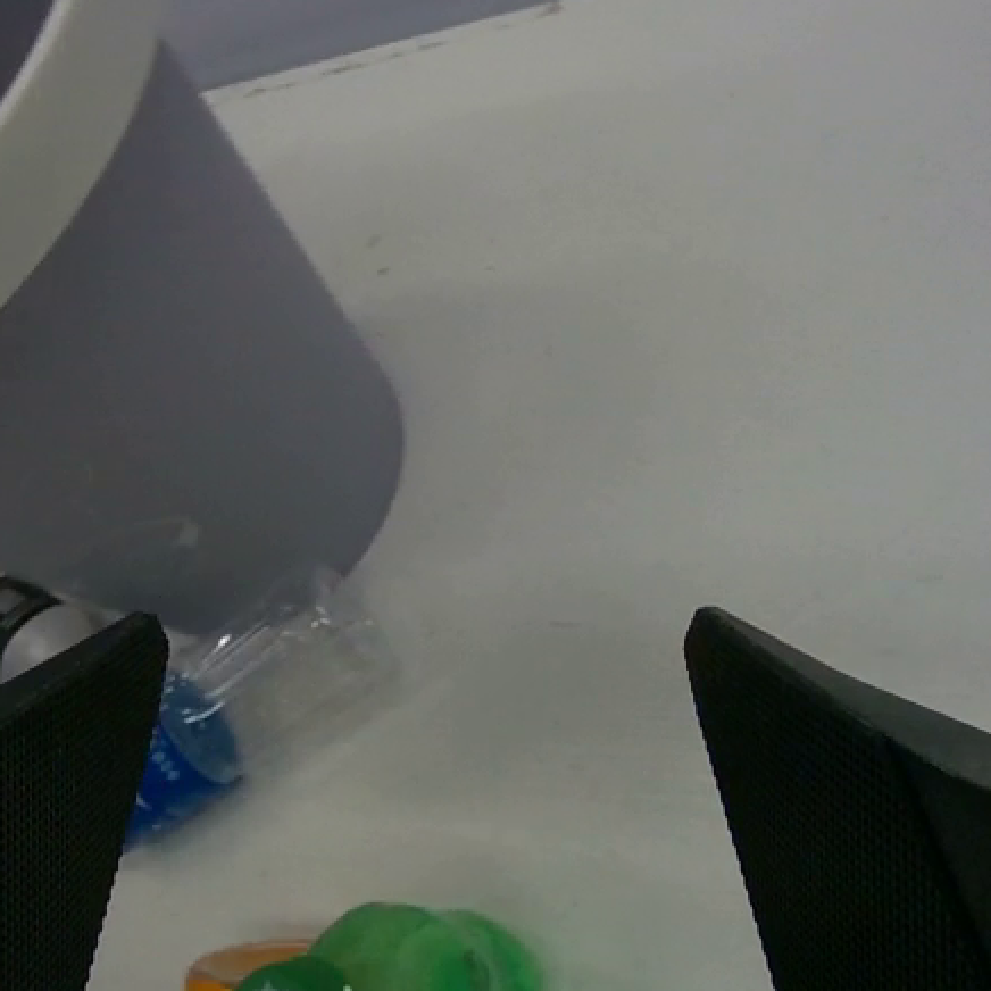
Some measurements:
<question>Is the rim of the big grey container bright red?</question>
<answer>No, the rim is white.</answer>
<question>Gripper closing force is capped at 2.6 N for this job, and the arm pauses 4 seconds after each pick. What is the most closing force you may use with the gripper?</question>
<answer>I may use at most 2.6 N of closing force.</answer>
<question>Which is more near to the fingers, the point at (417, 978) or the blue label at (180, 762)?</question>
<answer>The point at (417, 978)</answer>
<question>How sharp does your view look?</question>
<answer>Somewhat soft and blurry</answer>
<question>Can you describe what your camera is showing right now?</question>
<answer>Two dark, textured gripper fingers reach in from the lower left and lower right over a pale, lightly scuffed surface. A large grey container with a white rim fills the upper left, with a clear plastic object with a blue band lying beside it. Green and orange objects are partly visible at the bottom edge.</answer>
